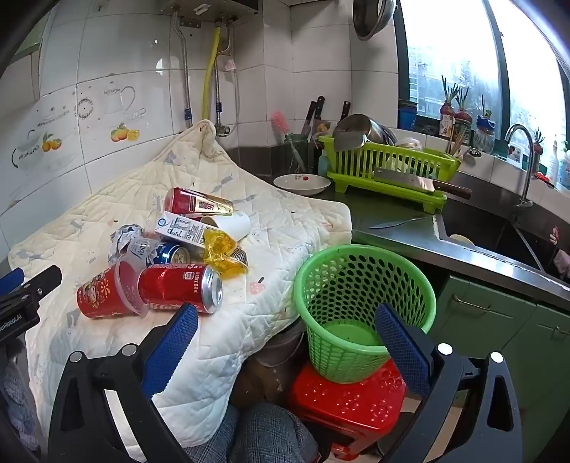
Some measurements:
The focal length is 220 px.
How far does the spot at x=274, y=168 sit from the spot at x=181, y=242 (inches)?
24.9
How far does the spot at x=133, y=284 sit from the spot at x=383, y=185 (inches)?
25.4
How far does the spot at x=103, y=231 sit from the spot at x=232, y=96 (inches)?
28.1
